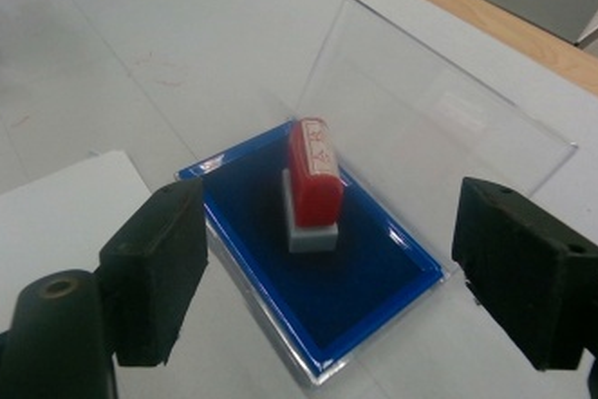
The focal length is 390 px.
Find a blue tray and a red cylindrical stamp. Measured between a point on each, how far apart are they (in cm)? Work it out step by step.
Blue tray: at (335, 295), depth ≈ 18.7 cm
Red cylindrical stamp: at (317, 183), depth ≈ 16.3 cm
Difference in the image plane ≈ 5.4 cm
Depth difference = 18.7 − 16.3 = 2.4 cm
Total distance = √(difference in the image plane² + depth difference²) = √(5.4² + 2.4²) = 5.9 cm
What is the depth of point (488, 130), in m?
0.196
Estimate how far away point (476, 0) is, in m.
0.450
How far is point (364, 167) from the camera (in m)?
0.257
